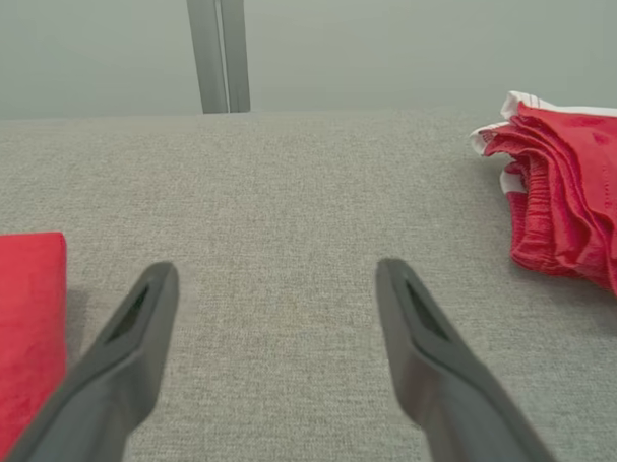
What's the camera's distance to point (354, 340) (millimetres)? 227 mm
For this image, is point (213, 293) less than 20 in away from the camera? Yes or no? Yes
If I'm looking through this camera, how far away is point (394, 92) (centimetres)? 74.6 cm
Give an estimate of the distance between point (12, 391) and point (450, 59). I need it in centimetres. 68.9 cm
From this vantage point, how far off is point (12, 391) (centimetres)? 17.1 cm
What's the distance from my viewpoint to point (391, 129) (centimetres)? 41.5 cm
